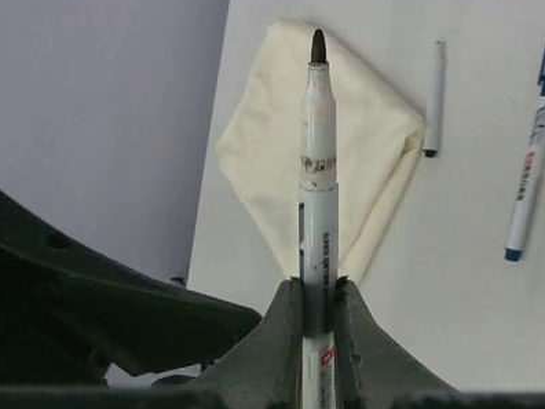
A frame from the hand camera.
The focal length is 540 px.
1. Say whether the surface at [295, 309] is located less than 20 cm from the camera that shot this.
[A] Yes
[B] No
[A]
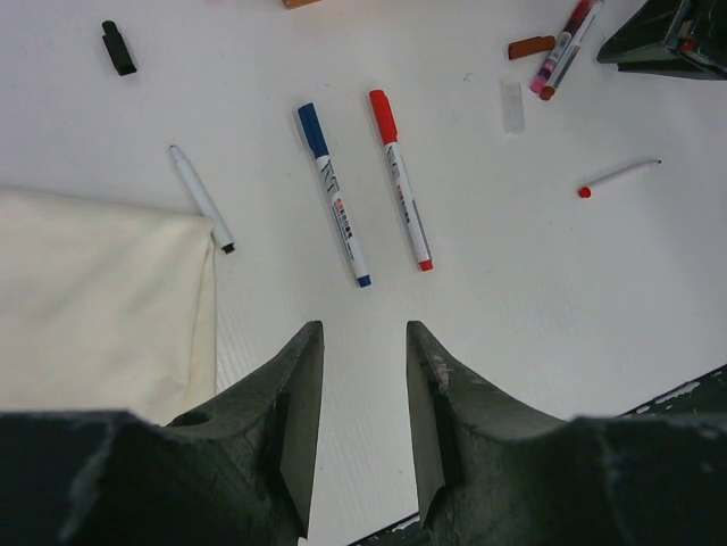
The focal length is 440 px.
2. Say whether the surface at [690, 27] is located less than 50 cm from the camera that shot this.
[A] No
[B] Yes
[B]
